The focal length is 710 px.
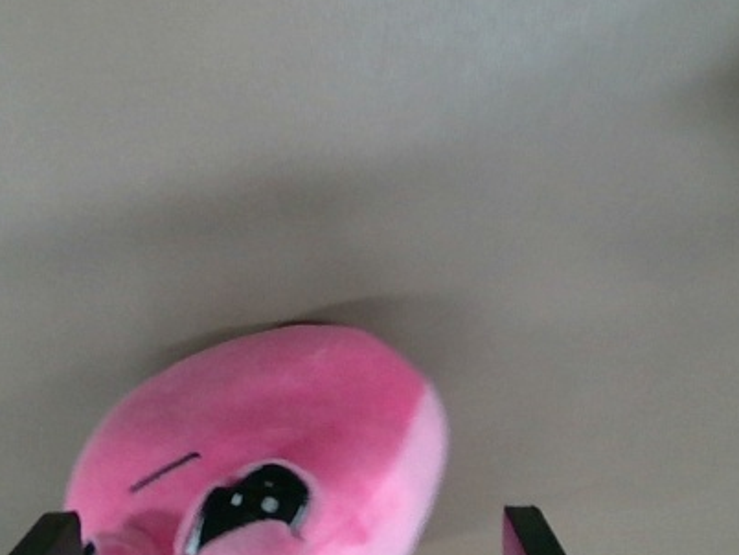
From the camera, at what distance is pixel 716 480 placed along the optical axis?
0.42 metres

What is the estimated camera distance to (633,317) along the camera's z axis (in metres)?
0.40

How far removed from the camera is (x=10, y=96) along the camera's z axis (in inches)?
14.50

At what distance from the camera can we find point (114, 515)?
0.922 ft

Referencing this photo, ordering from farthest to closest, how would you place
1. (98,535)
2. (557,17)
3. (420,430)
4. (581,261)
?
1. (581,261)
2. (557,17)
3. (420,430)
4. (98,535)

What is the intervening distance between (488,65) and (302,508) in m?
0.24

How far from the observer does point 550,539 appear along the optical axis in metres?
0.14

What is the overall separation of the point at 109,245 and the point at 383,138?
16.2 cm

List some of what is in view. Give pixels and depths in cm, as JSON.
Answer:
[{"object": "pink toy", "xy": [300, 441], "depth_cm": 27.9}]

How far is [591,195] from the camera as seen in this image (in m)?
0.38

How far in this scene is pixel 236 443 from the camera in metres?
0.28

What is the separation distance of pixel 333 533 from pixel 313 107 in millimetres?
211

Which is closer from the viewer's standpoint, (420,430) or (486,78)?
(420,430)

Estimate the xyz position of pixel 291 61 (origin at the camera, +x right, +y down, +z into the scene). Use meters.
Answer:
(-0.041, -0.112, 0.364)

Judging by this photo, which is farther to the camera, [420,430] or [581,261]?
[581,261]

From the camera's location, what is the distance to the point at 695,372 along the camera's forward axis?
405 millimetres

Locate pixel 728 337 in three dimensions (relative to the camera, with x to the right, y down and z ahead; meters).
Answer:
(0.198, 0.033, 0.400)

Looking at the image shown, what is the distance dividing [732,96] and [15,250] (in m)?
0.39
